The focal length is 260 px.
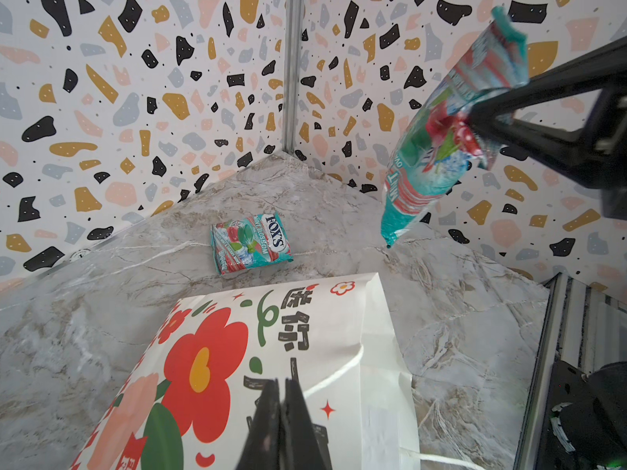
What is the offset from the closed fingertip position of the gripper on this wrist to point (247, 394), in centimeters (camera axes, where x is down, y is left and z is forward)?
(4.3, 3.3, 7.5)

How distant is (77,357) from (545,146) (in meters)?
0.558

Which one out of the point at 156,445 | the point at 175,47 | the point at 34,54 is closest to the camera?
the point at 156,445

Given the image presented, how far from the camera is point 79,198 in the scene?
0.450 m

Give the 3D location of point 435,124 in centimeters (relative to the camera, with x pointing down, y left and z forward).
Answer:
(-7.6, -8.9, 21.2)

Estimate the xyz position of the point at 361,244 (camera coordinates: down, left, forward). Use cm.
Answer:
(2.2, -9.7, 57.7)

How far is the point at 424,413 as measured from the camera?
368 mm

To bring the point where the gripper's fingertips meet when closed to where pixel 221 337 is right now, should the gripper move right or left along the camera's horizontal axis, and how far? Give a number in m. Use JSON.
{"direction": "left", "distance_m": 0.066}

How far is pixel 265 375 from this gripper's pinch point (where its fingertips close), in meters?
0.083

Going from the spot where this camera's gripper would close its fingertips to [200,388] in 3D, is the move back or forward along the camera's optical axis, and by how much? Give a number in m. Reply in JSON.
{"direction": "forward", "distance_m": 0.096}

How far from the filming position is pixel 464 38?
0.526m

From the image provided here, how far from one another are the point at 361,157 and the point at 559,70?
58.9 cm

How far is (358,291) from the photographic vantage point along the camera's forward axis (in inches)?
6.98

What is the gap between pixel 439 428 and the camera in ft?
1.177

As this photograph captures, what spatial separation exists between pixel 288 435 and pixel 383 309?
5.33 inches

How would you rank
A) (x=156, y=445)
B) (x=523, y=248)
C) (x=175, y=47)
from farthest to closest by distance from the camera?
(x=523, y=248) > (x=175, y=47) > (x=156, y=445)

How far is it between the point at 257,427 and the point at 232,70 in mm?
686

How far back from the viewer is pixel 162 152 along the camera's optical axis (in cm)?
54.4

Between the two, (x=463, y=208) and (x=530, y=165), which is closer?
(x=530, y=165)

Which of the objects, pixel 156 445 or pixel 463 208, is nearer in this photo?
pixel 156 445

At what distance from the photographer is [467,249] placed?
0.610m

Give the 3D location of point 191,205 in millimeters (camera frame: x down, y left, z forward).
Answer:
(-65, 294, 600)

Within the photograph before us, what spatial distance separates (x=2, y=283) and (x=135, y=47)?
1.476 feet

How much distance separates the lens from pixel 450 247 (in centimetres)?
60.4

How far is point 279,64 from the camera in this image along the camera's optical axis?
702mm

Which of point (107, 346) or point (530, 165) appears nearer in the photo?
point (107, 346)

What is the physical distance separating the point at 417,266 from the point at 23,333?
68.9 cm
